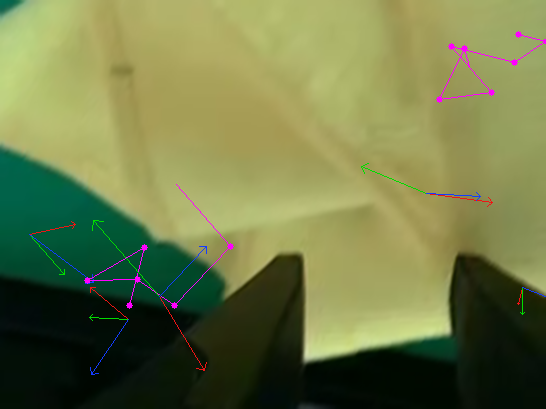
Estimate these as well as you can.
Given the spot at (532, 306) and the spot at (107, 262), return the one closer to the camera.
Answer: I'd say the spot at (532, 306).
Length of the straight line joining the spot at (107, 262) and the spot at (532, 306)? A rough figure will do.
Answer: Best guess: 14 centimeters.
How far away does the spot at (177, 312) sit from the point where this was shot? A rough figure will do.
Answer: 20 centimeters from the camera.
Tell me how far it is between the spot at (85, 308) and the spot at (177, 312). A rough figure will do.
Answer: I'd say 3 centimeters.
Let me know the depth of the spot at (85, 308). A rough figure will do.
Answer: The spot at (85, 308) sits about 20 centimeters away.
